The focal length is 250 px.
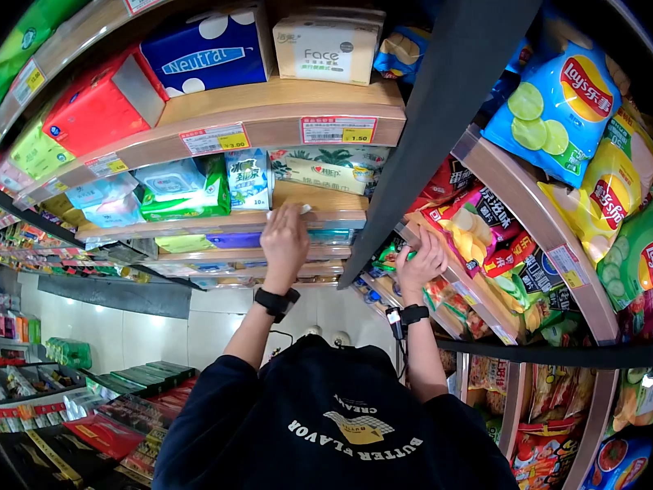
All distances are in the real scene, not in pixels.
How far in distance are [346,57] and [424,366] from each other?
0.448 metres

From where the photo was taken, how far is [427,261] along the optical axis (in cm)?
43.3

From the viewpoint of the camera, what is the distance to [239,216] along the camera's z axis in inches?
18.07

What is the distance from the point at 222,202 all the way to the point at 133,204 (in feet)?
0.660

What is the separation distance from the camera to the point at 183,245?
0.618 metres

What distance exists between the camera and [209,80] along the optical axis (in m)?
0.217

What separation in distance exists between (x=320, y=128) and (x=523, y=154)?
0.201 meters

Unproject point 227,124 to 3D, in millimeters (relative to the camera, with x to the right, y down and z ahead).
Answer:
(-91, -111, 200)

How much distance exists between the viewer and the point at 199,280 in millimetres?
1134

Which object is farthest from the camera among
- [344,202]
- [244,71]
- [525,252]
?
[344,202]

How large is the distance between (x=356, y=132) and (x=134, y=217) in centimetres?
45.6

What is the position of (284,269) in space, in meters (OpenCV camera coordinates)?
(-0.066, 0.039, 0.390)

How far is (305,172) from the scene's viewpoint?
0.420m

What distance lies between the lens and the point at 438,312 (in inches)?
24.41

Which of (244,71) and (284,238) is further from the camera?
(284,238)

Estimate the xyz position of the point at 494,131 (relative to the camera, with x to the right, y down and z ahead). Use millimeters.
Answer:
(162, -110, 184)

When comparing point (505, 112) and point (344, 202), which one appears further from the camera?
point (344, 202)

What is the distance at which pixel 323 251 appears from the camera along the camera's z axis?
0.705 meters

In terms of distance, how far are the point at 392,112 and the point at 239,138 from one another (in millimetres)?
149

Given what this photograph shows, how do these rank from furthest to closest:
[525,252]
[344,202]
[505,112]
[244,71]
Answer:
[344,202]
[525,252]
[244,71]
[505,112]

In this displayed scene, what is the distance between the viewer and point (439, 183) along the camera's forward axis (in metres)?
0.362

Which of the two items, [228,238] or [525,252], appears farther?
[228,238]

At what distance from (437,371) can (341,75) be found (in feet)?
1.485
